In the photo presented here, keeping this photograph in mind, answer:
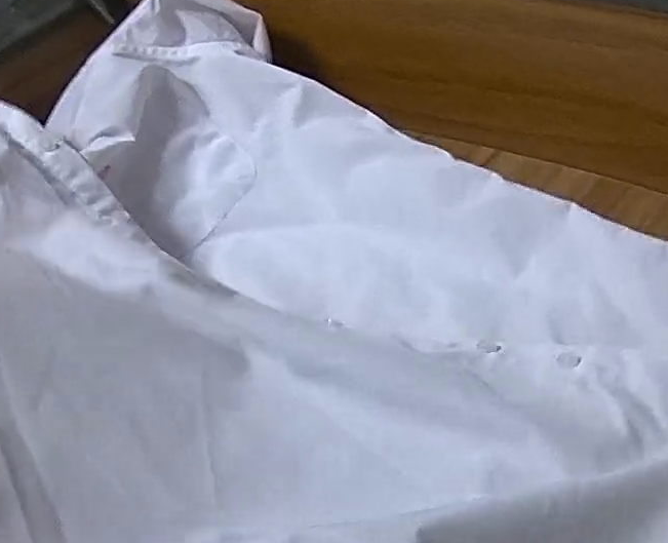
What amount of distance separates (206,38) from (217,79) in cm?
4.5

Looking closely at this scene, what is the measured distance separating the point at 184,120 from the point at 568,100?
269mm

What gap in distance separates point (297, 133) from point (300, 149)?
0.042 feet

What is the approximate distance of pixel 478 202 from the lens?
436 mm

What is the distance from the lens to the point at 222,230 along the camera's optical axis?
1.647 ft

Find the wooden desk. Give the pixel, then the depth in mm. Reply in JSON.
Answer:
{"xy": [505, 53], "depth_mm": 490}

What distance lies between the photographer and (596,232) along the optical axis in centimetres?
39.5

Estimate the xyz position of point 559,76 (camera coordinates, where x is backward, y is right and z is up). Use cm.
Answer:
(-47.4, 14.4, 13.2)

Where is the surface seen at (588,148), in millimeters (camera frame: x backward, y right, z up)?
(-492, 169, 89)

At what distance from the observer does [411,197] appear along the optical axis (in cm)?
45.5

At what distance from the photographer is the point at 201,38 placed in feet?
1.842

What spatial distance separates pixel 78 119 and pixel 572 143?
1.151 ft

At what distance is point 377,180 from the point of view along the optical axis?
0.472 metres

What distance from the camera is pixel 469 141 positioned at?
55.6 cm

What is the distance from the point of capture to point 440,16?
1.652 feet
